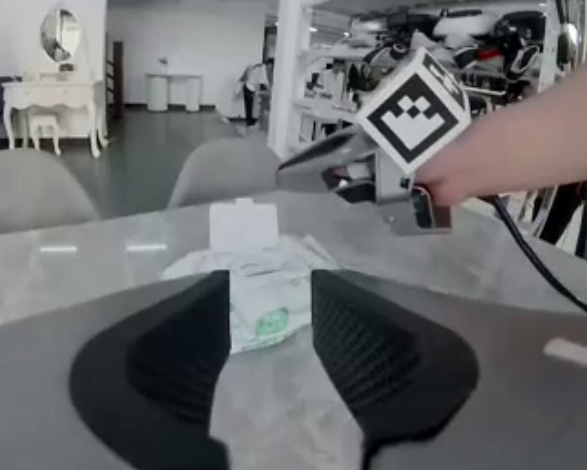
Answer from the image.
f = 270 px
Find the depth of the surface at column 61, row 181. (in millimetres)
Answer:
450 millimetres
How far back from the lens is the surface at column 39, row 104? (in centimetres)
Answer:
183.5 centimetres
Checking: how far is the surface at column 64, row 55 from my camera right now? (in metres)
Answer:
1.907 metres
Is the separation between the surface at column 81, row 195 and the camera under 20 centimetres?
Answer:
no
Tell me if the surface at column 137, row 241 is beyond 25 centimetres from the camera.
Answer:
yes
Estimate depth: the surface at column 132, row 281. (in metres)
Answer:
0.314 metres
